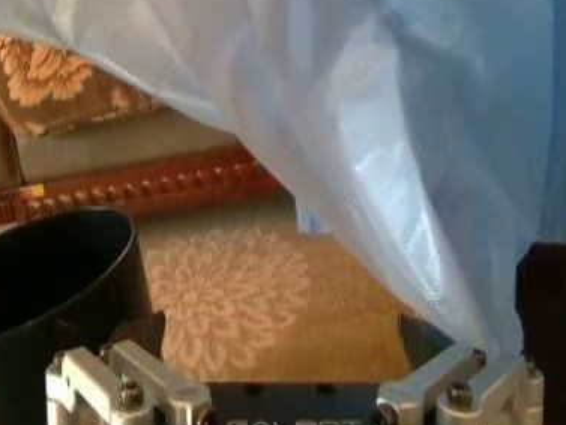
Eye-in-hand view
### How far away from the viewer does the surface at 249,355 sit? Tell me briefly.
It's roughly 76.5 centimeters from the lens.

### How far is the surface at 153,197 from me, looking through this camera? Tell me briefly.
Close to 103.6 centimeters.

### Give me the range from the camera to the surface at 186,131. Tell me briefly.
Depth: 99.7 centimeters.

